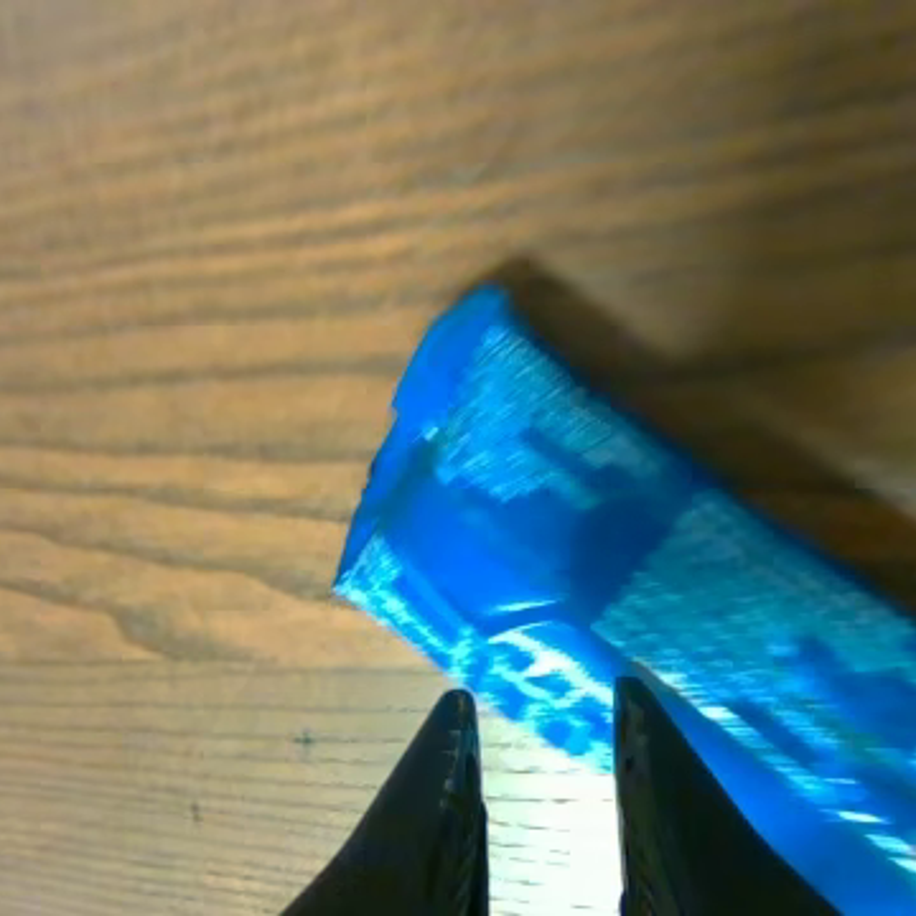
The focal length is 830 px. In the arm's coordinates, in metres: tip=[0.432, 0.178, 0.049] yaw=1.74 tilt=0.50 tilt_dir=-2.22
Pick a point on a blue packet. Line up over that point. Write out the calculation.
Blue packet: pixel (734, 609)
Where the gripper would land: (589, 679)
Gap right in the picture: about 0.020 m
Gap up in the picture: about 0.012 m
Picture right, in the arm's axes = (cos(yaw), sin(yaw)) = (cos(1.74), sin(1.74)) = (-0.168, 0.986)
Picture up, in the arm's axes = (-sin(yaw), cos(yaw)) = (-0.986, -0.168)
Move = gap right * picture right + gap up * picture up = 0.020 * (-0.168, 0.986) + 0.012 * (-0.986, -0.168) = (-0.015, 0.018) m
New position = tip + move = (0.432, 0.178) + (-0.015, 0.018) = (0.417, 0.196) m
Distance to move = sqrt((-0.015)^2 + 0.018^2) = 0.023 m
Already lined up (within 0.02 m)? 0.023 >= 0.02, so no
